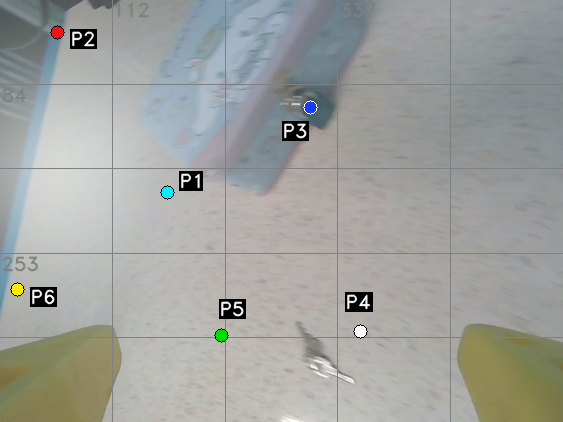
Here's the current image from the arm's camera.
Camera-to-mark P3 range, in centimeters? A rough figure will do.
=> From where the picture was taken, mark P3 is about 26 cm away.
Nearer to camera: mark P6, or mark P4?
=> Comparing how far mark P6 and mark P4 are from the camera, the nearer is mark P4.
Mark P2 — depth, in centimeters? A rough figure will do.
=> The camera's distance to mark P2 comes out to 69 cm.
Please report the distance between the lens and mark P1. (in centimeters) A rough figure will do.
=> In camera coordinates, mark P1 has a depth of 39 cm.
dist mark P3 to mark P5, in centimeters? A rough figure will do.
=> Taking depth into account, mark P3 and mark P5 are 21 cm apart.
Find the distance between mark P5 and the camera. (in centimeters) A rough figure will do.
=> In camera coordinates, mark P5 has a depth of 31 cm.
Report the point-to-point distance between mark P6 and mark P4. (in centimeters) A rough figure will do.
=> Straight-line distance, mark P6 to mark P4: 58 cm.
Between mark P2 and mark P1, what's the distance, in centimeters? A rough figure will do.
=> The distance from mark P2 to mark P1 is 56 cm.
